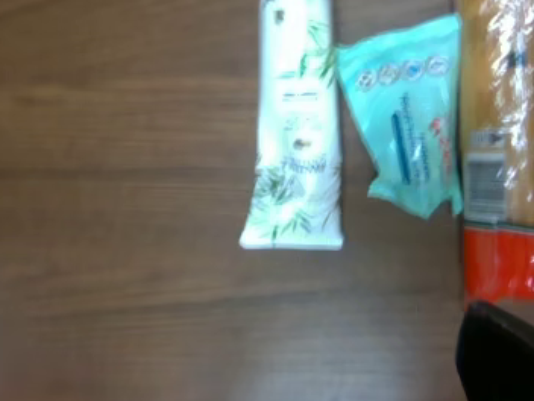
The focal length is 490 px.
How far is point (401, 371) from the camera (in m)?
0.36
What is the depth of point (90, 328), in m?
0.44
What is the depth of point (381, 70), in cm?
32.9
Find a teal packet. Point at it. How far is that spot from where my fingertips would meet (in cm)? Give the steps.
Where the fingertips would meet: at (216, 326), depth ≈ 9.5 cm
Teal packet: at (398, 66), depth ≈ 32.5 cm
Ahead = object depth − fingertip depth = 32.5 − 9.5 = 23.0 cm
Right of the fingertips ≈ 12.0 cm
Down from the fingertips ≈ -8.7 cm
Distance = √(ahead² + right² + down²) = √(23.0² + 12.0² + (-8.7)²) = 27.4 cm
